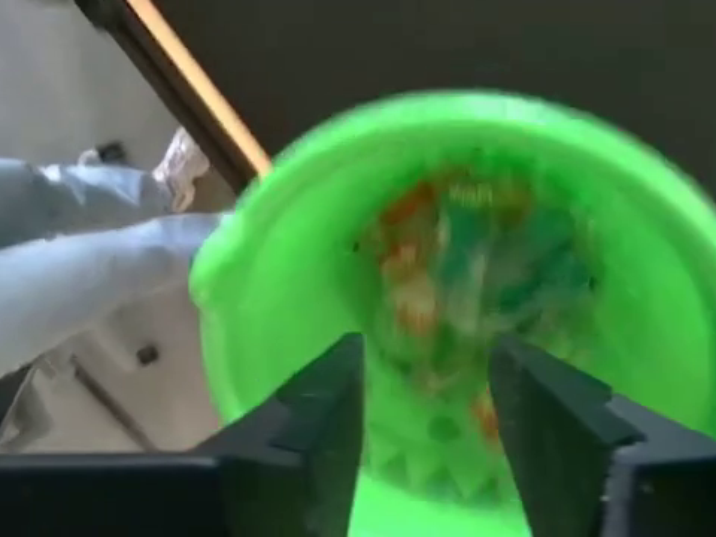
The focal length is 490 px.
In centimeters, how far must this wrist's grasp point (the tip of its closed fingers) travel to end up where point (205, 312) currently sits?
8.1

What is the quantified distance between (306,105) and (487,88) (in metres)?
0.096

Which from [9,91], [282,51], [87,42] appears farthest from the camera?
[9,91]

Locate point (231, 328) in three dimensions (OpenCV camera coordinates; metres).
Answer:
(-0.042, 0.020, 0.165)

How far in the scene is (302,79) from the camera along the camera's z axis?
258mm

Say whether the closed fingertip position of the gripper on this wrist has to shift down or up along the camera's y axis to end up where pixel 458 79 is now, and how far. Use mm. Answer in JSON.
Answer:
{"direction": "up", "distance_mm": 111}

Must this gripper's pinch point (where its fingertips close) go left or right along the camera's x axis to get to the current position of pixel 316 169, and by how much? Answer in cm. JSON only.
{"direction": "left", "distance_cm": 2.8}

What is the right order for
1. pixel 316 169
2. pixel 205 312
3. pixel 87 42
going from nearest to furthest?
pixel 316 169 → pixel 205 312 → pixel 87 42

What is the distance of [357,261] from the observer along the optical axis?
0.768 feet

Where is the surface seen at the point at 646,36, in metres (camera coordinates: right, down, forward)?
(0.125, -0.101, 0.200)

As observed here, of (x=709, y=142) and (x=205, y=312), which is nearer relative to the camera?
(x=205, y=312)

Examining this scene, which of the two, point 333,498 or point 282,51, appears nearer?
point 333,498

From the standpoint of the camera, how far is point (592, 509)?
61 millimetres

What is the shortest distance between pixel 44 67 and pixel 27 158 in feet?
0.921

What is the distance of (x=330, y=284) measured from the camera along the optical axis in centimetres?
22.1

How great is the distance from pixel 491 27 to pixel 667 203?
150 millimetres

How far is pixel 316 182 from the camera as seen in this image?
135 mm

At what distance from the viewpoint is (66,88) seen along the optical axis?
4.283ft

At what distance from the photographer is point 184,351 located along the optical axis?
4.994 ft

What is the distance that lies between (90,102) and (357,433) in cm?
147.0

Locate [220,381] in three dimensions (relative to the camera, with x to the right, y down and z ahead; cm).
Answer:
(-4.8, 3.9, 17.1)

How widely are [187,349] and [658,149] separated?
1492 millimetres

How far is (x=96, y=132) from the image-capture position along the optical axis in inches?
52.28

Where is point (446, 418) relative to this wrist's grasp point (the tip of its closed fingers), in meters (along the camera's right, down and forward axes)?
(0.025, 0.052, 0.119)

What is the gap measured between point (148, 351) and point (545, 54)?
5.157 feet

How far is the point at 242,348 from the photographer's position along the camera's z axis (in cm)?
17.3

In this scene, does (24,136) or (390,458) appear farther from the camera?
(24,136)
